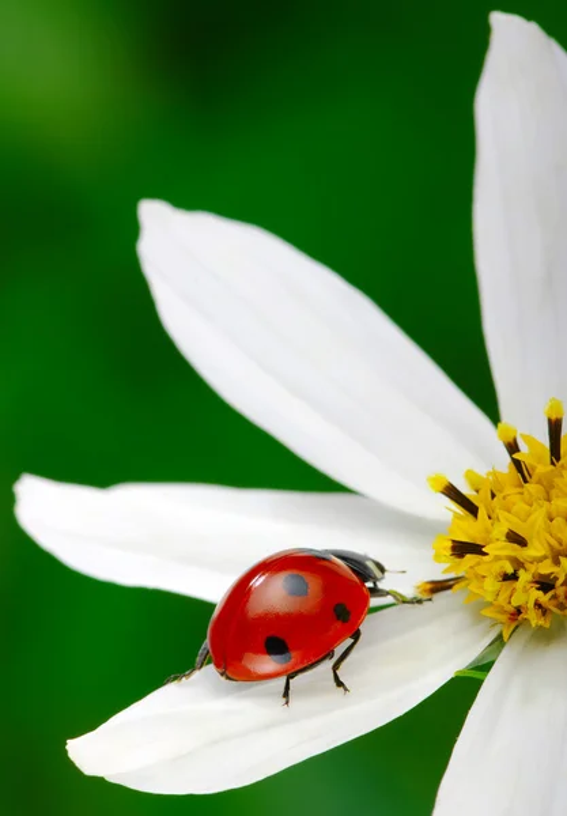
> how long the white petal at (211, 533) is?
Roughly 15 millimeters.
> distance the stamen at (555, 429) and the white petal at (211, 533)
Roughly 13 millimeters.
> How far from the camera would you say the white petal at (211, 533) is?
Roughly 68 millimeters.
